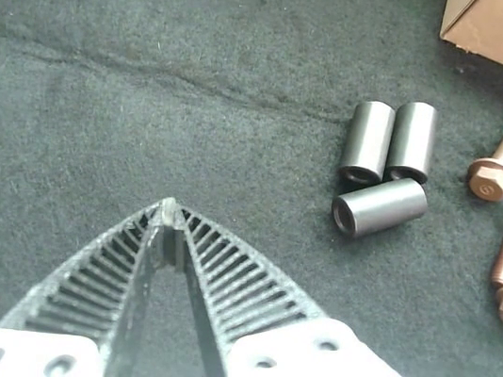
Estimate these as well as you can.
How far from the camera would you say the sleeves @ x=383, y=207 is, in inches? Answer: Estimated at 6.7 in.
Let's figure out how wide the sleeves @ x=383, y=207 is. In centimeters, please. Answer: 1.8 cm
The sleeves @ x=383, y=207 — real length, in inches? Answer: That's around 1.5 in.
